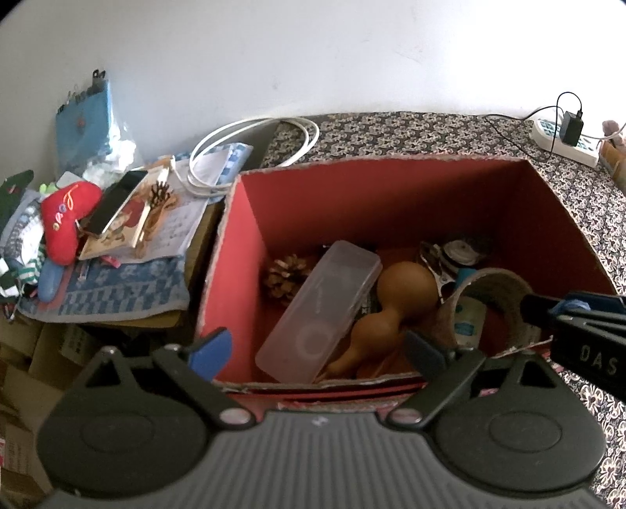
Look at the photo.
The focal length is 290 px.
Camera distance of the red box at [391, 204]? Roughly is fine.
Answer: Depth: 28 cm.
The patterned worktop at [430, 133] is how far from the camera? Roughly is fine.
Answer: About 49 cm from the camera.
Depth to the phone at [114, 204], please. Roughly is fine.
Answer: I'd estimate 42 cm.
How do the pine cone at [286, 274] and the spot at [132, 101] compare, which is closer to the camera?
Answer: The pine cone at [286, 274] is in front.
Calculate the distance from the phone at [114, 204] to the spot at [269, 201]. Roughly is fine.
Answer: Roughly 37 cm.
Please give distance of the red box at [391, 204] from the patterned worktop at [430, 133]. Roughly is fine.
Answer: I get 32 cm.
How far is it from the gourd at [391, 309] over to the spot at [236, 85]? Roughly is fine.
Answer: Estimated: 55 cm.
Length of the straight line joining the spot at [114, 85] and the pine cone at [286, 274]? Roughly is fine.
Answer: Close to 65 cm.
